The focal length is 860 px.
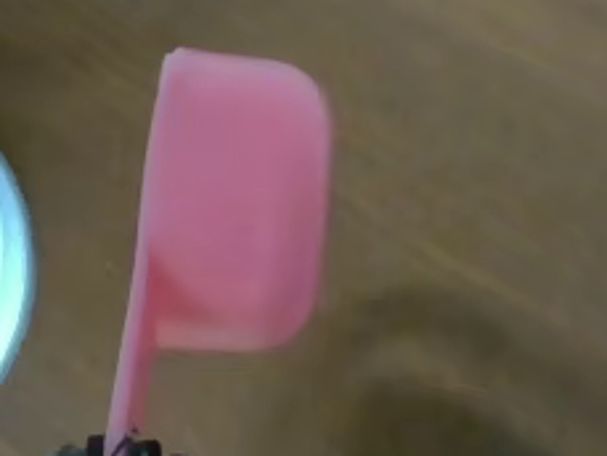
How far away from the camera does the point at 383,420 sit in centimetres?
31.9

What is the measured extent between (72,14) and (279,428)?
182 mm

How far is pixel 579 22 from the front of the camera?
1.269ft

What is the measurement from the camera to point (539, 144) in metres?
0.365

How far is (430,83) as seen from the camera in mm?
364

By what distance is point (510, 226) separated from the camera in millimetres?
352

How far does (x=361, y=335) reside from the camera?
32.6 centimetres

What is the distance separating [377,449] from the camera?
0.315 m

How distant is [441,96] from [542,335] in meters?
0.100

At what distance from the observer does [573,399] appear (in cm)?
33.6

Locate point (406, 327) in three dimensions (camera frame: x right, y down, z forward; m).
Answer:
(0.036, 0.036, 0.331)

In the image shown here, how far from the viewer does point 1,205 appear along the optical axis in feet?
0.904

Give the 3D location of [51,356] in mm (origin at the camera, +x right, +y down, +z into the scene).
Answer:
(-90, 46, 300)

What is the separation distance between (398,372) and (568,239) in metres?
0.087

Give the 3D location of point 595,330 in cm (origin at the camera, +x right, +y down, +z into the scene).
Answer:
(10.5, 3.7, 34.5)

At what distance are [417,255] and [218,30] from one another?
12.0cm

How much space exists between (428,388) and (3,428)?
151mm

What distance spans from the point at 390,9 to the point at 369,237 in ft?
0.334
